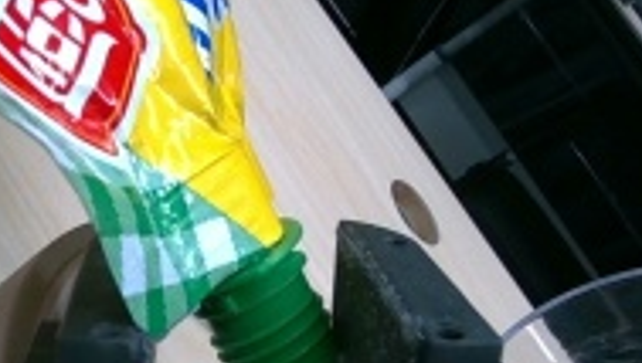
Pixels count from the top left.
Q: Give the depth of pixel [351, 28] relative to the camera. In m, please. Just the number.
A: 2.066
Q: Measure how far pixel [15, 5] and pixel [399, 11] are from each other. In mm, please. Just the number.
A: 1988
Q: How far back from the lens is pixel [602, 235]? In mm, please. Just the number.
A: 1253
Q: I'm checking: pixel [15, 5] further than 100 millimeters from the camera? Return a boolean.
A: false
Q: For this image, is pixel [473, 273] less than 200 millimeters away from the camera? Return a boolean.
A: false
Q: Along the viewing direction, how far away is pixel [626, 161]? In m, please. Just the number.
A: 1.099
